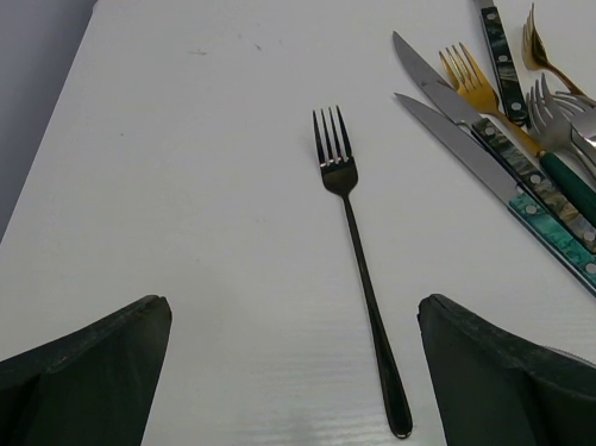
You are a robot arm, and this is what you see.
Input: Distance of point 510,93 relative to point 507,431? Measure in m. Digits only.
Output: 0.284
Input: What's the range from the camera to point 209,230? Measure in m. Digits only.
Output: 0.310
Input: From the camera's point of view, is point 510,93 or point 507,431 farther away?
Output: point 510,93
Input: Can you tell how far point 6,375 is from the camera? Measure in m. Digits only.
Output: 0.084
